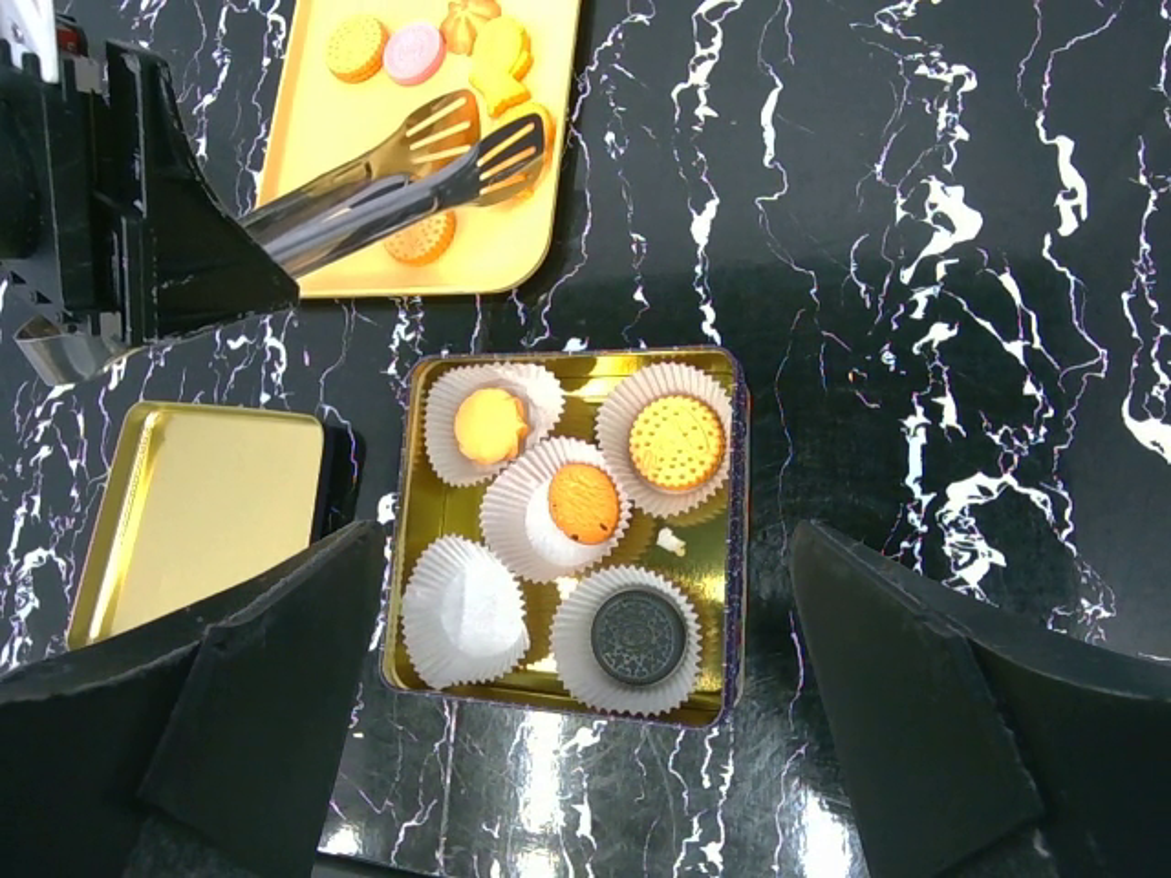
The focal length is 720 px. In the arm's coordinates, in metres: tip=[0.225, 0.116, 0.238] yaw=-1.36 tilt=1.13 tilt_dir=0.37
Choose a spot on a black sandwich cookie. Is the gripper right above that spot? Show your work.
Black sandwich cookie: pixel (639, 635)
Where the gripper would land: (720, 580)
Offset right in the picture ≈ -0.047 m
Offset up in the picture ≈ -0.023 m
Picture right, in the arm's axes = (cos(yaw), sin(yaw)) = (cos(-1.36), sin(-1.36)) = (0.209, -0.978)
Picture up, in the arm's axes = (-sin(yaw), cos(yaw)) = (0.978, 0.209)
Move = offset right × picture right + offset up × picture up = -0.047 × (0.209, -0.978) + (-0.023) × (0.978, 0.209) = (-0.032, 0.041) m
Goal = tip + move = (0.225, 0.116) + (-0.032, 0.041) = (0.193, 0.157) m
Length of the move = √((-0.032)² + 0.041²) = 0.052 m
Lined up (within 0.02 m)? 0.052 ≥ 0.02, so no
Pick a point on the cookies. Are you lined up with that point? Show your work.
Cookies: pixel (586, 498)
Where the gripper would land: (720, 580)
Offset right in the picture ≈ -0.070 m
Offset up in the picture ≈ 0.045 m
Picture right, in the arm's axes = (cos(yaw), sin(yaw)) = (cos(-1.36), sin(-1.36)) = (0.209, -0.978)
Picture up, in the arm's axes = (-sin(yaw), cos(yaw)) = (0.978, 0.209)
Move = offset right × picture right + offset up × picture up = -0.070 × (0.209, -0.978) + 0.045 × (0.978, 0.209) = (0.029, 0.078) m
Goal = tip + move = (0.225, 0.116) + (0.029, 0.078) = (0.254, 0.194) m
Length of the move = √(0.029² + 0.078²) = 0.083 m
Lined up (within 0.02 m)? 0.083 ≥ 0.02, so no
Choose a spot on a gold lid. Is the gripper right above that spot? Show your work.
Gold lid: pixel (202, 524)
Where the gripper would land: (720, 580)
Offset right in the picture ≈ -0.344 m
Offset up in the picture ≈ 0.048 m
Picture right, in the arm's axes = (cos(yaw), sin(yaw)) = (cos(-1.36), sin(-1.36)) = (0.209, -0.978)
Picture up, in the arm's axes = (-sin(yaw), cos(yaw)) = (0.978, 0.209)
Move = offset right × picture right + offset up × picture up = -0.344 × (0.209, -0.978) + 0.048 × (0.978, 0.209) = (-0.025, 0.346) m
Goal = tip + move = (0.225, 0.116) + (-0.025, 0.346) = (0.200, 0.462) m
Length of the move = √((-0.025)² + 0.346²) = 0.347 m
Lined up (within 0.02 m)? 0.347 ≥ 0.02, so no
